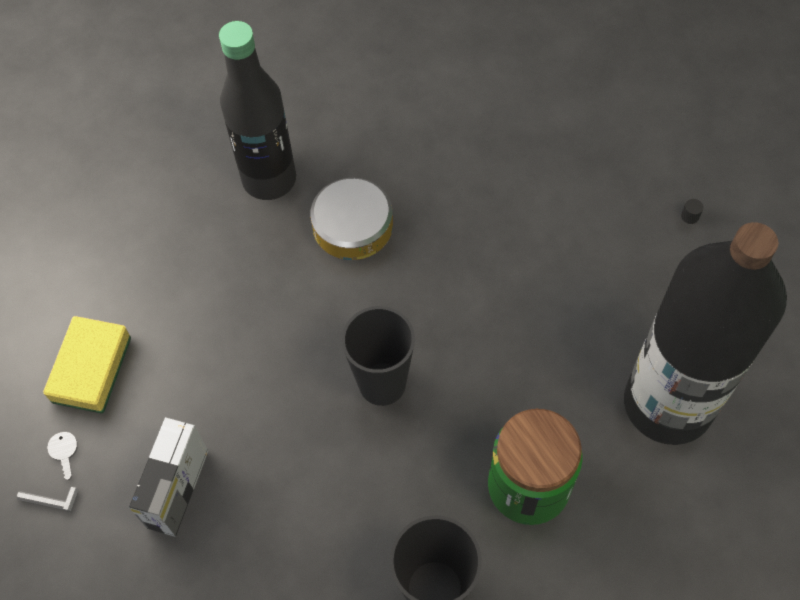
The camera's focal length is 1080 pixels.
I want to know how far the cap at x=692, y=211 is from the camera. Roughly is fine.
around 44 in
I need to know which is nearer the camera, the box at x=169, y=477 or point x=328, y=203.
the box at x=169, y=477
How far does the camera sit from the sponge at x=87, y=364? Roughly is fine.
around 41 in
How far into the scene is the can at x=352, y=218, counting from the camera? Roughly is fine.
around 44 in
